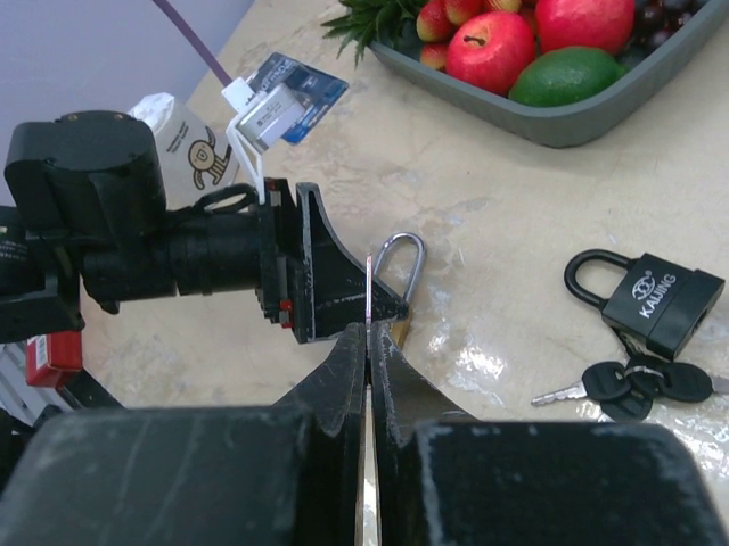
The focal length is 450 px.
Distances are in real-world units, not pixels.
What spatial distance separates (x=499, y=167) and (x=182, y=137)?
35.6cm

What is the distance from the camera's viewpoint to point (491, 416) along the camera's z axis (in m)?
0.32

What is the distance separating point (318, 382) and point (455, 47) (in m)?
0.38

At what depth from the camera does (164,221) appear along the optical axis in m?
0.28

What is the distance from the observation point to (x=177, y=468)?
0.103 ft

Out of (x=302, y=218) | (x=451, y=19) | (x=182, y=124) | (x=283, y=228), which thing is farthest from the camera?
(x=182, y=124)

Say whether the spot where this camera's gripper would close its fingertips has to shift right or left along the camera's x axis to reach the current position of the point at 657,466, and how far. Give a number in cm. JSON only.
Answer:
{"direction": "right", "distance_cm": 2.1}

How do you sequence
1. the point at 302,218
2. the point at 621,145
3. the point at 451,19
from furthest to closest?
the point at 451,19 > the point at 621,145 > the point at 302,218

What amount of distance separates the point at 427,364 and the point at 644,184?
0.702 ft

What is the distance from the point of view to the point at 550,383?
1.013ft

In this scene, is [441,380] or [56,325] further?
[441,380]

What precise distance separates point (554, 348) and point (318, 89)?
17.32 inches

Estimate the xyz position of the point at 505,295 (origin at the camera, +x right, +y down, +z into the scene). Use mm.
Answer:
(103, 12, 350)

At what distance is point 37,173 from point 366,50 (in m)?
0.45

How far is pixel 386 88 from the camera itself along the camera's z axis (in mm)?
517

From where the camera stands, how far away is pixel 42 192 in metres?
0.23

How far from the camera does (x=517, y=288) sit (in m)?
0.35

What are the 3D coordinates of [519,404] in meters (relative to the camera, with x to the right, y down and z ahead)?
(0.102, 0.087, 0.312)

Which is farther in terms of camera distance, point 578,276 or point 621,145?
point 621,145

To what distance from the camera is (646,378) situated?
0.887 feet

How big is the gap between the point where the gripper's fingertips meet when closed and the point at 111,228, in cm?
18.2

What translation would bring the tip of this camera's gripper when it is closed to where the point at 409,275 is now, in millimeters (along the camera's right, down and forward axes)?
(33, -22, 249)

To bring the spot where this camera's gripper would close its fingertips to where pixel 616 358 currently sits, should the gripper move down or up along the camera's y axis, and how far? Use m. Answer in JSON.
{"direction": "down", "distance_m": 0.035}

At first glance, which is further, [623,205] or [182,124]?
[182,124]

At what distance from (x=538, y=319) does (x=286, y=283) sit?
18.4cm

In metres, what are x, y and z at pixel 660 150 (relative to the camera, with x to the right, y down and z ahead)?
(0.220, -0.099, 0.340)

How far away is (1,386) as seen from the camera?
62.7 centimetres
